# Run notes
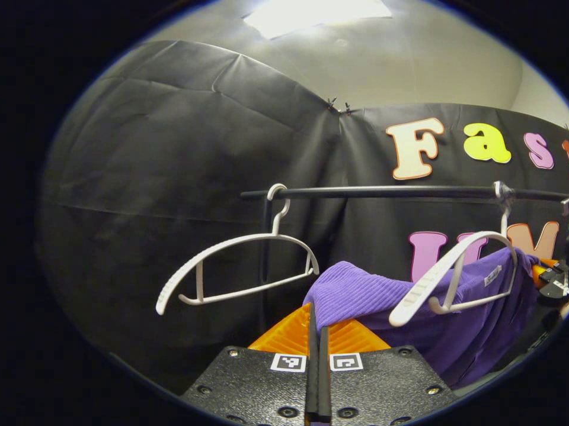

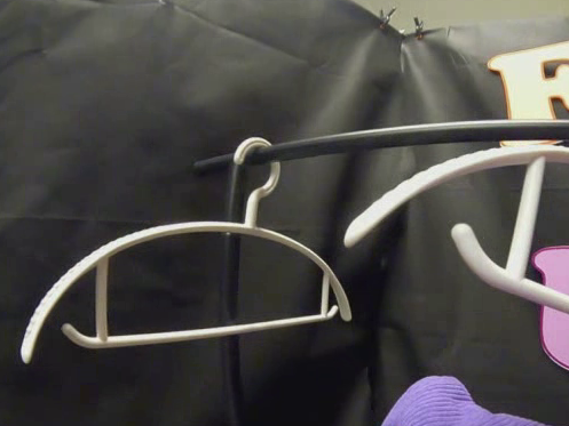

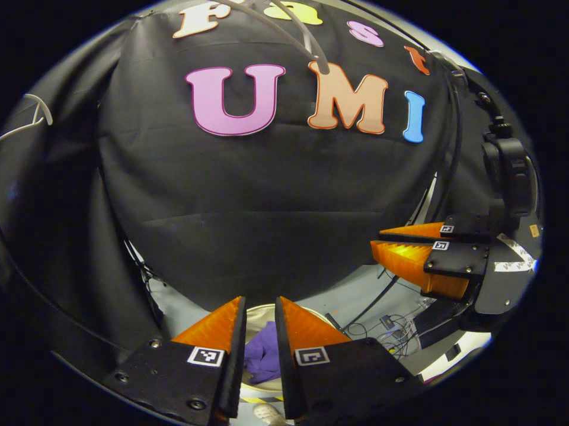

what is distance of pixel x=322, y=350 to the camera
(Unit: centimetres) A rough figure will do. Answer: 7 centimeters
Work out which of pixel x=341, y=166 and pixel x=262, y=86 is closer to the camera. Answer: Pixel x=262, y=86
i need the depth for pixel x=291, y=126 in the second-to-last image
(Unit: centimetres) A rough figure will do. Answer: 68 centimeters
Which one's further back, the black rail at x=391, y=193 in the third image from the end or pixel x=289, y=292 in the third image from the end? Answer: Pixel x=289, y=292 in the third image from the end
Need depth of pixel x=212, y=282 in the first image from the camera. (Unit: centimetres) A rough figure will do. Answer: 42 centimeters
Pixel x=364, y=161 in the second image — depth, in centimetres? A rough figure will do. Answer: 81 centimeters
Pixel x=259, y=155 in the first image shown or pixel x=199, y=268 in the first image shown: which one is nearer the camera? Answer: Pixel x=199, y=268 in the first image shown
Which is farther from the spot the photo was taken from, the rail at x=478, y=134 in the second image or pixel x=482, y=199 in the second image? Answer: Pixel x=482, y=199 in the second image
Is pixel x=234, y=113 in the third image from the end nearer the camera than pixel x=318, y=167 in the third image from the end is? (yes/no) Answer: Yes
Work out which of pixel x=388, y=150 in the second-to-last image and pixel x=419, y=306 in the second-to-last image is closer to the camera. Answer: Pixel x=419, y=306 in the second-to-last image
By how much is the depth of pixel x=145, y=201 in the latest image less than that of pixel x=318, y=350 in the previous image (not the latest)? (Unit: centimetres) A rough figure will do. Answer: 19 centimeters
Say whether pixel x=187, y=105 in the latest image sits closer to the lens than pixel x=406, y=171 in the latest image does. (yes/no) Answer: Yes
